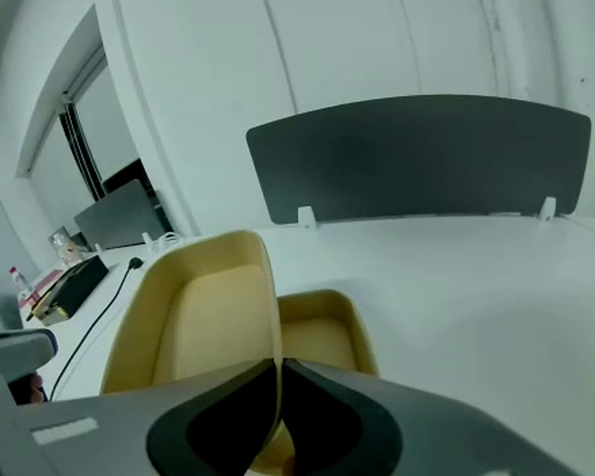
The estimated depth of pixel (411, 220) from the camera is 0.438 m.
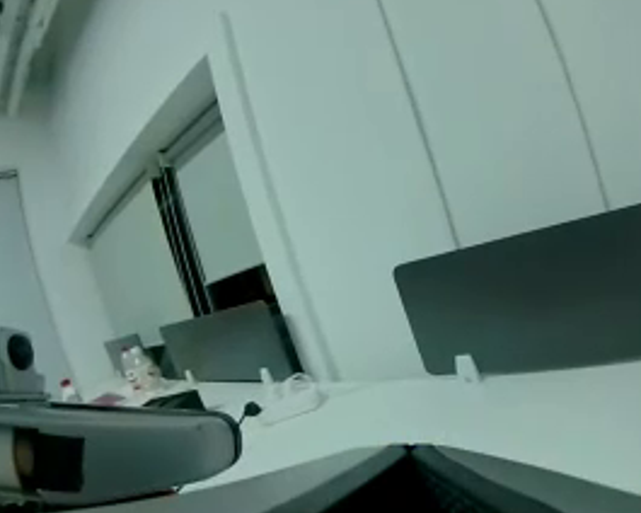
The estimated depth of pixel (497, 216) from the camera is 0.637 m.
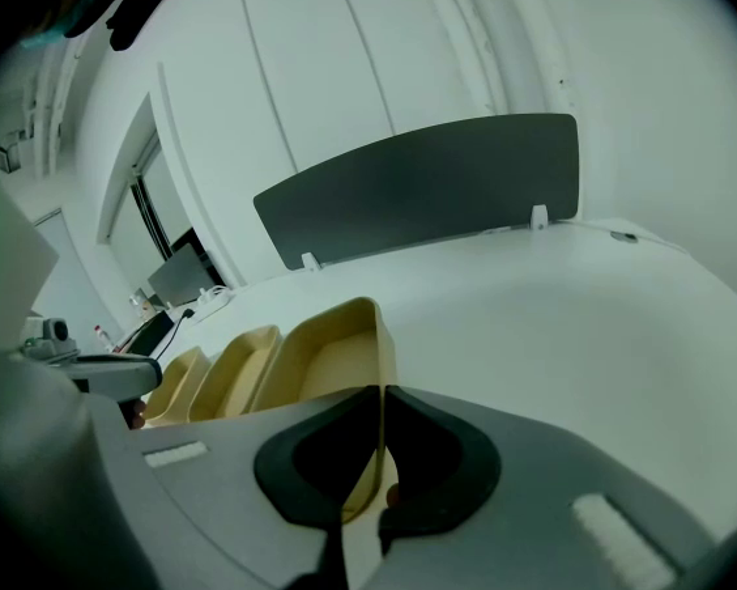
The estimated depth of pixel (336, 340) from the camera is 0.213 m.
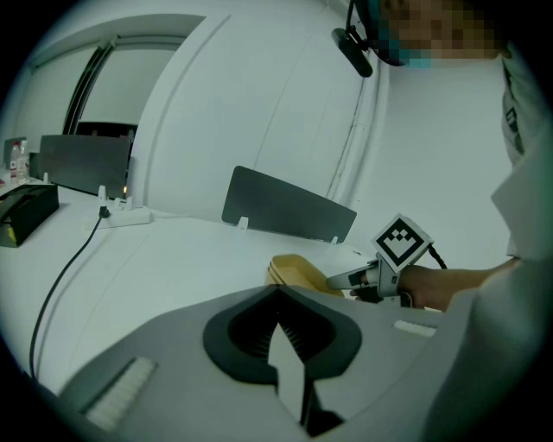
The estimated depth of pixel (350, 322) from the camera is 0.051 m.
